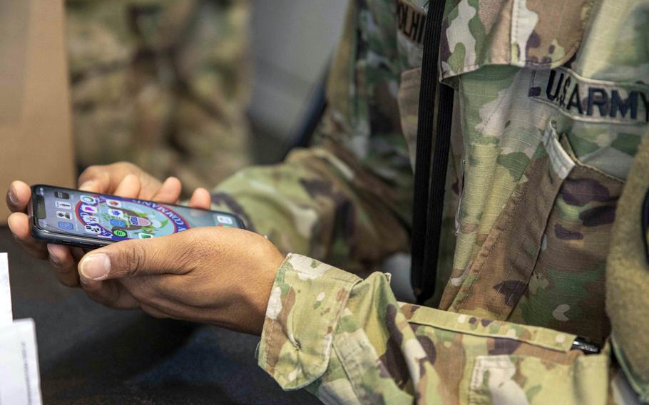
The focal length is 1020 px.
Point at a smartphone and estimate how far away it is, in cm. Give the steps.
Position in the image: (112, 217)
Opposite edges: (31, 214), (242, 223)
Size in pixels = √((242 - 31)² + (223 - 214)²) = 211 px
True size ≈ 14.4 cm
Depth = focal length · true size / size in pixels = 1020 · 14.4 / 211 = 69.6 cm
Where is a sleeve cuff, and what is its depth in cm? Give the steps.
Position in the image: (302, 319)
Opposite edges: (283, 388), (319, 262)
Size in pixels = √((319 - 283)² + (388 - 262)²) = 131 px
True size ≈ 8.3 cm
Depth = focal length · true size / size in pixels = 1020 · 8.3 / 131 = 64.6 cm
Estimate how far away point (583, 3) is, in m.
0.630
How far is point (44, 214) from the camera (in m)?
0.669
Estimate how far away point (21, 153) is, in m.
0.881
